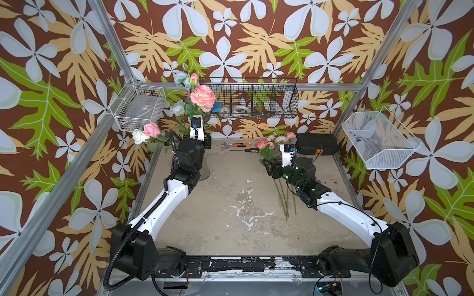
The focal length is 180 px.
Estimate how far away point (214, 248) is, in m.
0.81
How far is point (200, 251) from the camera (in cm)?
80.4
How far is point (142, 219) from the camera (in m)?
0.44
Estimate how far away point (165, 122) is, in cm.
116.1
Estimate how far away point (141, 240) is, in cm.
40.0
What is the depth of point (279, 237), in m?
0.84
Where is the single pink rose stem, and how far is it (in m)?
(271, 139), 1.174 m
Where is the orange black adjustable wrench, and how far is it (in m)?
(225, 145), 1.182 m
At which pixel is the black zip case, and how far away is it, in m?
(303, 141), 1.142 m
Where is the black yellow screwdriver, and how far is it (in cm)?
(256, 150), 114.3 cm
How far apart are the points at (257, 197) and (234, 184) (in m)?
0.15
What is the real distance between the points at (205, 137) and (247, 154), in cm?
52.8
